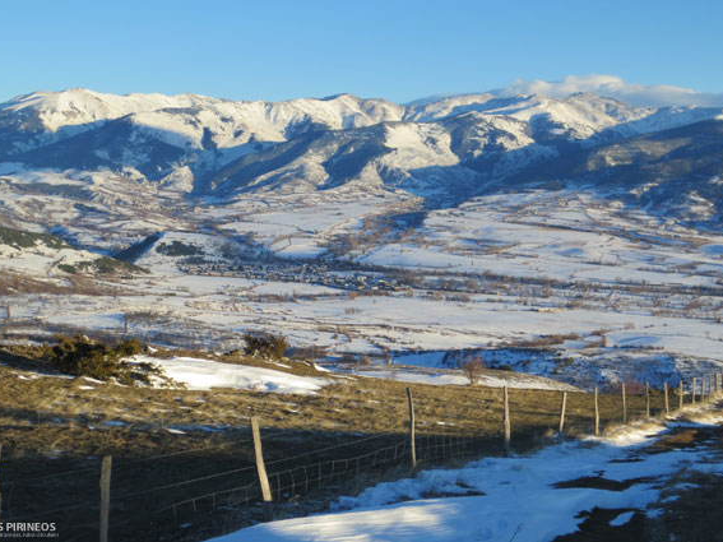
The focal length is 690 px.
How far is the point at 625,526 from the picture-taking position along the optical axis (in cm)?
1103

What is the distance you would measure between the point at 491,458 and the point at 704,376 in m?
52.3

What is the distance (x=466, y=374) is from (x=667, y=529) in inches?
1483

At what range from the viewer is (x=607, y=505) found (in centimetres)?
1222

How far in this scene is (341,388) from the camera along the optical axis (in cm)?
3008

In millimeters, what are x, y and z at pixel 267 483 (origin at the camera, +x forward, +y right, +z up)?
(11545, -1582, -3573)

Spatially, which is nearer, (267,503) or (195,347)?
(267,503)

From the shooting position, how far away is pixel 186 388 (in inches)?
953

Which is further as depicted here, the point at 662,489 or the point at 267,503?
the point at 662,489

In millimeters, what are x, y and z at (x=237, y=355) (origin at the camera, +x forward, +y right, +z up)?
(33158, -5960, -4065)

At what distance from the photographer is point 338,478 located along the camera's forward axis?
14407 millimetres

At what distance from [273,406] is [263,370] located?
713 cm

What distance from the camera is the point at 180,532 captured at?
34.7ft

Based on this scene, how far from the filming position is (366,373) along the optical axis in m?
48.6

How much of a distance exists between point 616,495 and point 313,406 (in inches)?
509

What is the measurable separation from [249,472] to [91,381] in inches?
371

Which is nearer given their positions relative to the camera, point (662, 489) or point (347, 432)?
point (662, 489)

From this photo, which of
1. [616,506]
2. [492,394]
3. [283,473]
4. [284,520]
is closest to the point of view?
[284,520]

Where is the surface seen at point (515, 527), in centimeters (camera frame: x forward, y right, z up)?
(1047, 233, -388)

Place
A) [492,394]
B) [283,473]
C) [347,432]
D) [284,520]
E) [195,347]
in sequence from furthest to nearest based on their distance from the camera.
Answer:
[195,347]
[492,394]
[347,432]
[283,473]
[284,520]

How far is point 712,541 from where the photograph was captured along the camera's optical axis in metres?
9.84

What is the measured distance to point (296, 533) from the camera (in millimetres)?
9556

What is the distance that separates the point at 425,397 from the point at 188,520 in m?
20.5
